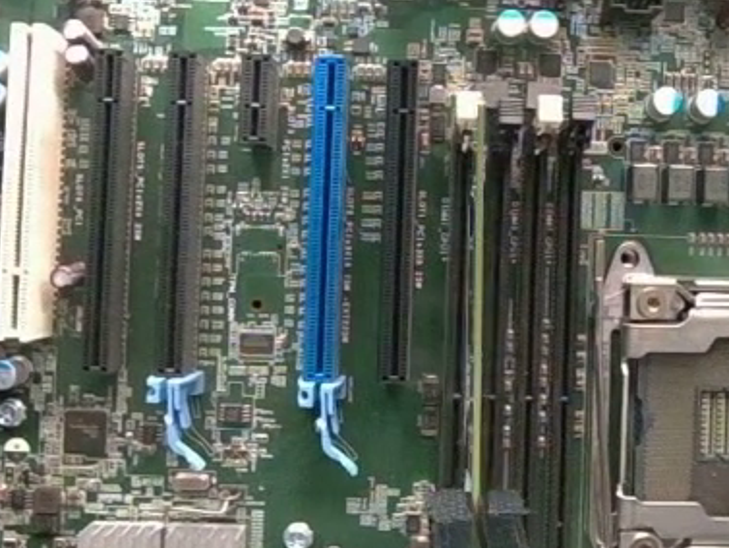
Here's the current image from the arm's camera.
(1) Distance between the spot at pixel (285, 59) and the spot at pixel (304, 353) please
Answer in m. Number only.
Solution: 0.085
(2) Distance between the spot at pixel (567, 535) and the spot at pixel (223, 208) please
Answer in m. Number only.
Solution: 0.136
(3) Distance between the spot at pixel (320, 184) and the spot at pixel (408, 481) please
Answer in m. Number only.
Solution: 0.088
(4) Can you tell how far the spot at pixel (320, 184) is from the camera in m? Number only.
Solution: 0.213
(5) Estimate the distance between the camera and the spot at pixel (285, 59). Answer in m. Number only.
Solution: 0.221
